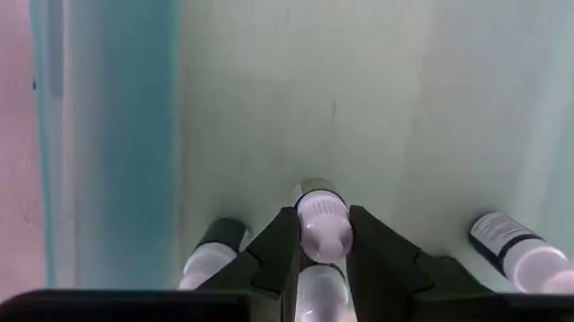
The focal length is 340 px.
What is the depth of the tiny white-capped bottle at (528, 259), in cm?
10.9
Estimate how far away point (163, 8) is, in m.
0.118
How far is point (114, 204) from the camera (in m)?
0.132
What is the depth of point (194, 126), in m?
0.126
